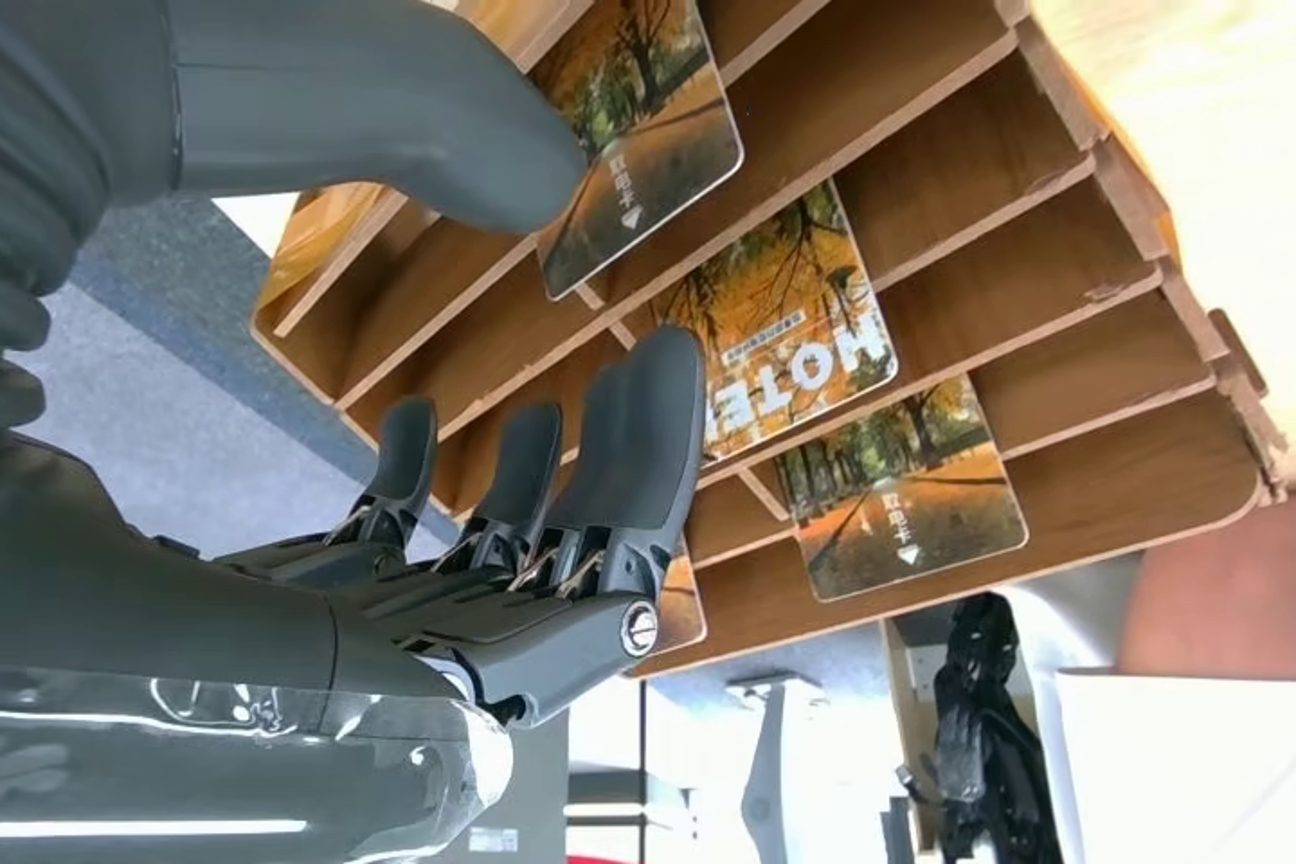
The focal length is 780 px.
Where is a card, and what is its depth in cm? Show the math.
Pixel: (904, 503)
Edges: (800, 525), (999, 458)
Span in pixels = √((999 − 800)² + (525 − 458)²) = 210 px
Real span ≈ 4.5 cm
Depth = focal length × real span / span in pixels = 780 × 4.5 / 210 = 16.7 cm
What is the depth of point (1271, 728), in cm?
33.9
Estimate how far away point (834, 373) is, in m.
0.140
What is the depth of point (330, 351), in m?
0.221
